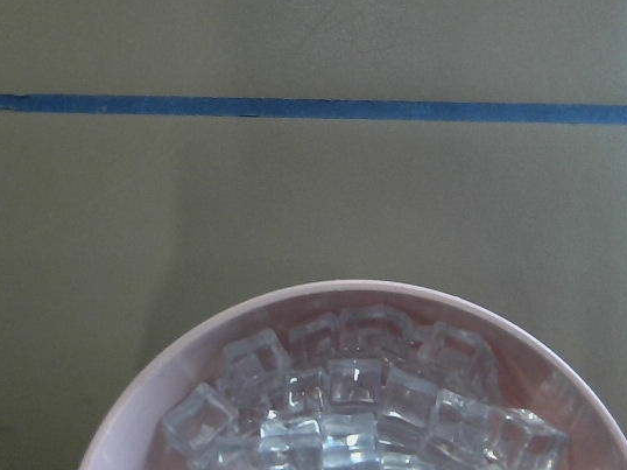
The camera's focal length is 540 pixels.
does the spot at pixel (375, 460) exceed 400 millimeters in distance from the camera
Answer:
No
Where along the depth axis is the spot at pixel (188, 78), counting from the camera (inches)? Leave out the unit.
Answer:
11.4
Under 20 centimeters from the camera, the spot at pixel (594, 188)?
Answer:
No
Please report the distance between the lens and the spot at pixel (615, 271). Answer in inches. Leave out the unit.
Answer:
10.8
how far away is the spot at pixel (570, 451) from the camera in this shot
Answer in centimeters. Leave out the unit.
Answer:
20.7
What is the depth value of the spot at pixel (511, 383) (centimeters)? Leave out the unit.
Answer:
21.8
